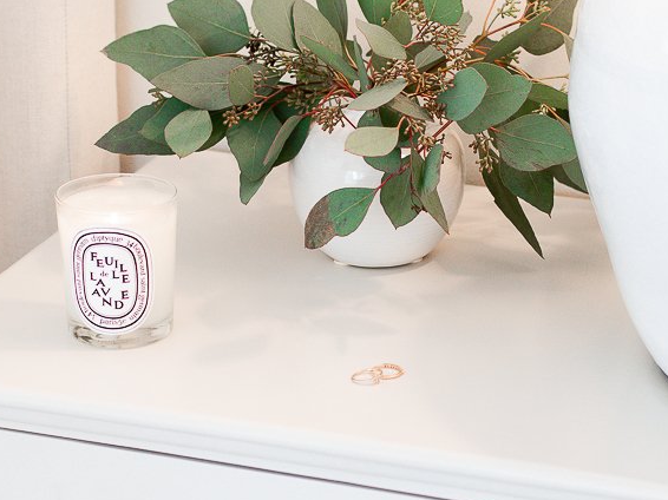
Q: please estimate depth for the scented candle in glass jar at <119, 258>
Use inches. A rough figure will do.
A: I'd estimate 69 in.
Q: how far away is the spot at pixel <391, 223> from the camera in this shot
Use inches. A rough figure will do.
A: I'd say 73 in.
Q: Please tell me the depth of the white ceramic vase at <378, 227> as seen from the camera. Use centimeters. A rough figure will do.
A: Around 186 cm.
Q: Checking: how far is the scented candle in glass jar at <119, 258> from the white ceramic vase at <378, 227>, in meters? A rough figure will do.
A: The distance is about 0.19 m.
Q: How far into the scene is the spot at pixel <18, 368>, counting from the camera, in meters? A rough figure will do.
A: 1.75 m, roughly.
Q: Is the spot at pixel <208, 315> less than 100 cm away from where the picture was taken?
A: No.
